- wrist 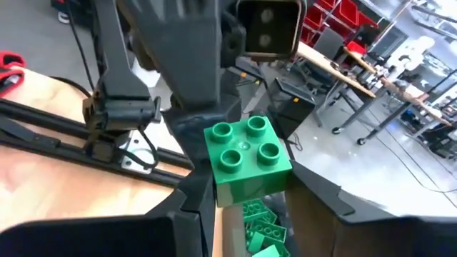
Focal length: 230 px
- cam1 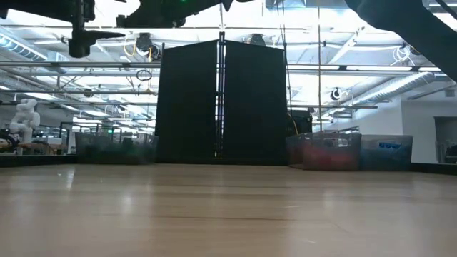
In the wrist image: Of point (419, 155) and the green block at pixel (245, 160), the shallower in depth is the green block at pixel (245, 160).
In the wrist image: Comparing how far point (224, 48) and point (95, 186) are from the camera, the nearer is point (224, 48).
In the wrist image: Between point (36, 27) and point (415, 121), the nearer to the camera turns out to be point (36, 27).
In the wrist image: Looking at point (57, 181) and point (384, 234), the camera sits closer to point (384, 234).
